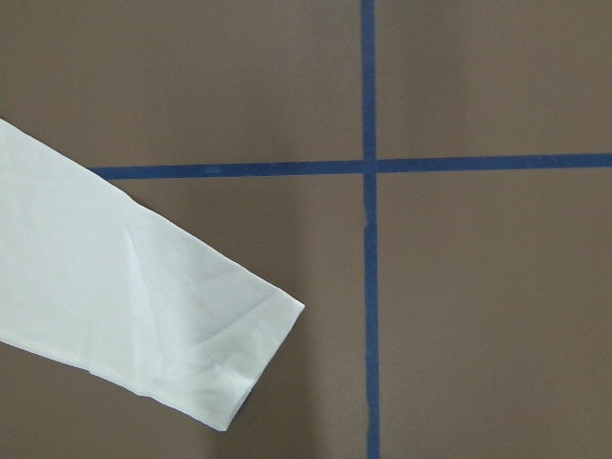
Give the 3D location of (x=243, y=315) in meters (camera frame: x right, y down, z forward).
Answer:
(-0.051, 0.069, 0.350)

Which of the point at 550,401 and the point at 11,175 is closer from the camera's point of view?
the point at 550,401

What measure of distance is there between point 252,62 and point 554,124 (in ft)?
0.747

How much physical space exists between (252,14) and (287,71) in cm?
5.0

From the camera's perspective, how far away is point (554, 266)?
327mm

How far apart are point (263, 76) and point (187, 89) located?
0.198 feet

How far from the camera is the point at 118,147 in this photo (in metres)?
0.352

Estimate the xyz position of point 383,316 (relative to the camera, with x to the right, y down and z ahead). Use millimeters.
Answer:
(59, 69, 341)

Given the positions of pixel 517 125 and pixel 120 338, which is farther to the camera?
pixel 120 338

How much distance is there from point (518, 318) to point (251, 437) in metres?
0.229

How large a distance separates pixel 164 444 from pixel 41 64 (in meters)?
0.324

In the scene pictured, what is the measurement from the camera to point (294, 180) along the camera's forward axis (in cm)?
34.1

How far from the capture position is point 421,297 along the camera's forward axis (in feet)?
1.107

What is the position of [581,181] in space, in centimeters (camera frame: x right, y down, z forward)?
(20.0, -3.4, 32.2)

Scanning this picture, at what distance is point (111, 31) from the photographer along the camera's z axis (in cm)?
34.7

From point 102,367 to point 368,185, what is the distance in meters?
0.262

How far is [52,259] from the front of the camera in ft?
1.190

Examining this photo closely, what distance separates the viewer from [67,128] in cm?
35.5

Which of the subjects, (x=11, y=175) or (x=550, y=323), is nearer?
(x=550, y=323)

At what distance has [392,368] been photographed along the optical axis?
0.342m

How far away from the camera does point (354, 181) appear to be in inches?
13.25
